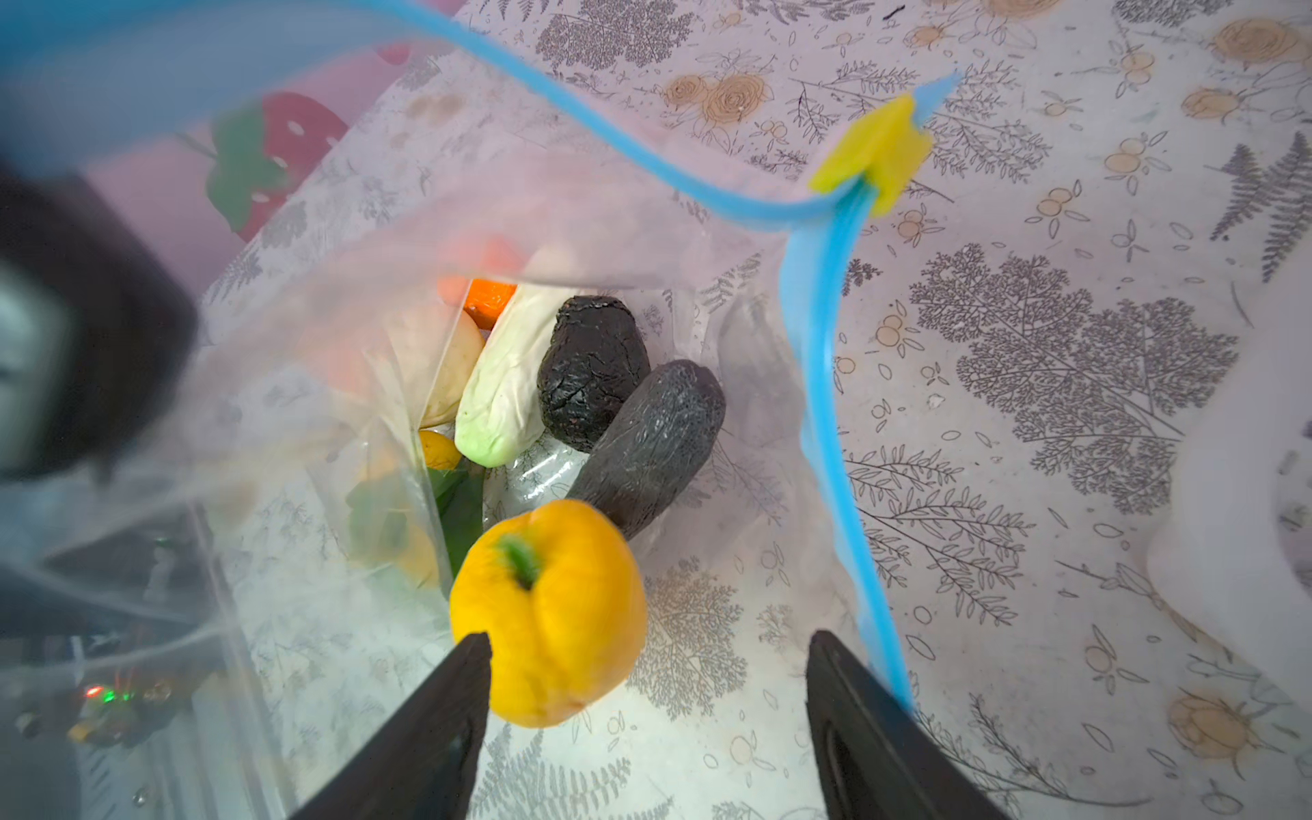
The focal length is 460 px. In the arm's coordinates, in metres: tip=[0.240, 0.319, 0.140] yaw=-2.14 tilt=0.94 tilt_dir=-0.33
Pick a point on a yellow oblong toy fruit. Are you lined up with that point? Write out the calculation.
Yellow oblong toy fruit: at (549, 582)
Going straight down, the gripper lands at: (735, 641)
Offset right in the image ≈ -0.047 m
Offset up in the image ≈ 0.019 m
Image right, in the arm's axes = (cos(yaw), sin(yaw)) = (cos(-2.14), sin(-2.14)) = (-0.539, -0.842)
Image up, in the arm's axes = (-sin(yaw), cos(yaw)) = (0.842, -0.539)
Move = offset right · image right + offset up · image up = -0.047 · (-0.539, -0.842) + 0.019 · (0.842, -0.539) = (0.041, 0.029) m
New position = tip + move = (0.240, 0.319) + (0.041, 0.029) = (0.281, 0.348) m
Length of the move = √(0.041² + 0.029²) = 0.050 m
Lined up (within 0.02 m)? 0.050 ≥ 0.02, so no
